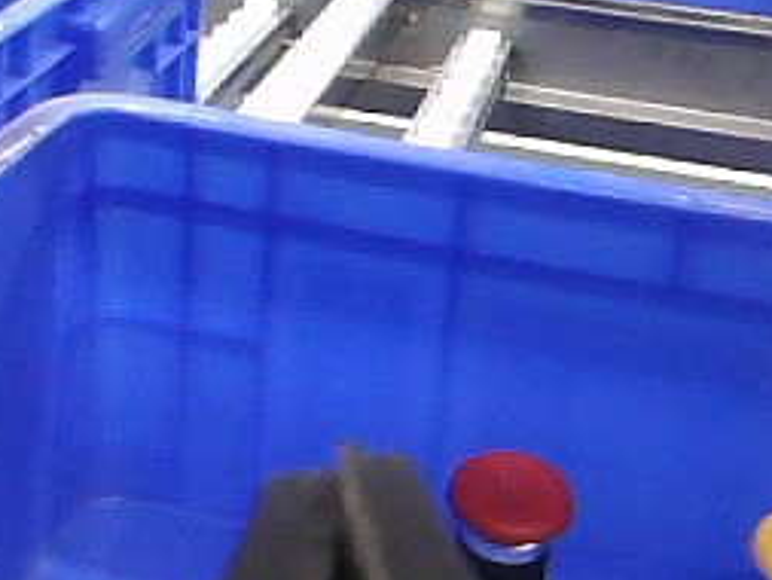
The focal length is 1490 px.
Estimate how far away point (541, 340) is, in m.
0.466
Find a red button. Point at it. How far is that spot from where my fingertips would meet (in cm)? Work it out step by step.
Where the fingertips would meet: pixel (342, 575), depth ≈ 11.7 cm
Red button: pixel (508, 493), depth ≈ 43.7 cm
Forward = object depth - fingertip depth = 43.7 - 11.7 = 32.0 cm
Right of the fingertips ≈ 5.0 cm
Down from the fingertips ≈ 6.3 cm
Total distance = √(forward² + right² + down²) = √(32.0² + 5.0² + 6.3²) = 33.0 cm
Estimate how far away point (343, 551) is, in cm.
9.8
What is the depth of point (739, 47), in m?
1.074
